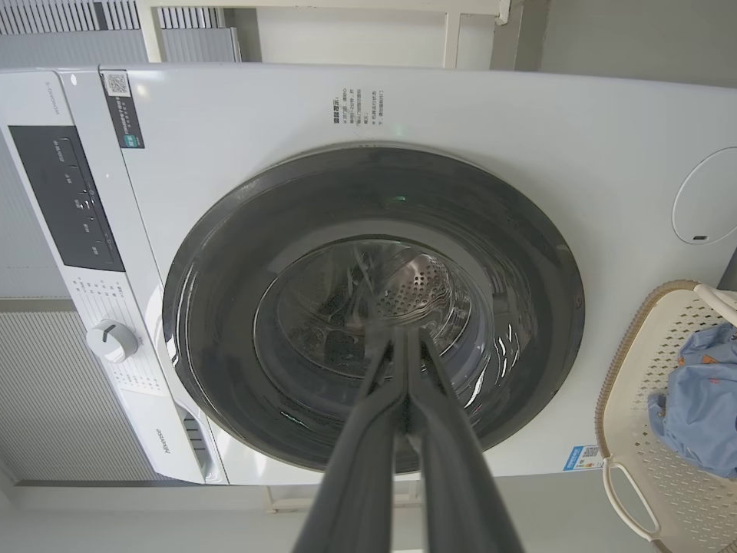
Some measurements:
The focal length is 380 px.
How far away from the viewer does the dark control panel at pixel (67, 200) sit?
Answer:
about 15.1 in
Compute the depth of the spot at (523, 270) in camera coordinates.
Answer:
about 14.8 in
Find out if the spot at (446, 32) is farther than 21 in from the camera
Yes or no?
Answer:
yes
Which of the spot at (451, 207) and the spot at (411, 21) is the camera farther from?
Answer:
the spot at (411, 21)
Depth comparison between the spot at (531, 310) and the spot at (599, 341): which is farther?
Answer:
the spot at (599, 341)
